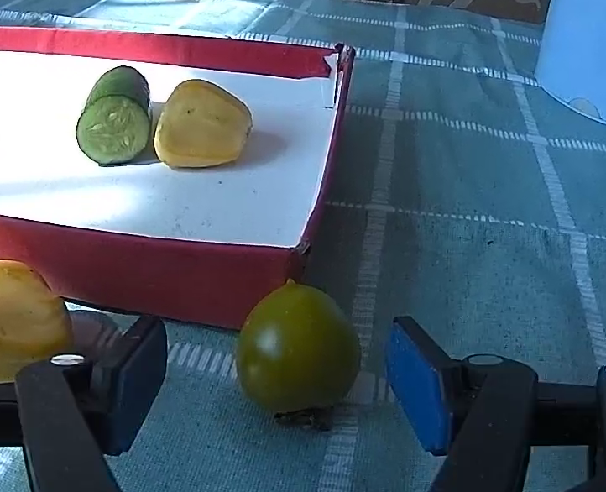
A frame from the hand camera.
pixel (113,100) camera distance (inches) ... 11
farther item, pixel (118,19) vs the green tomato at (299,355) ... pixel (118,19)
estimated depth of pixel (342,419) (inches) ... 7
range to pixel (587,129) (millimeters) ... 372
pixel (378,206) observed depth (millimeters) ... 274
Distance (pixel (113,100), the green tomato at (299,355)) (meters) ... 0.16
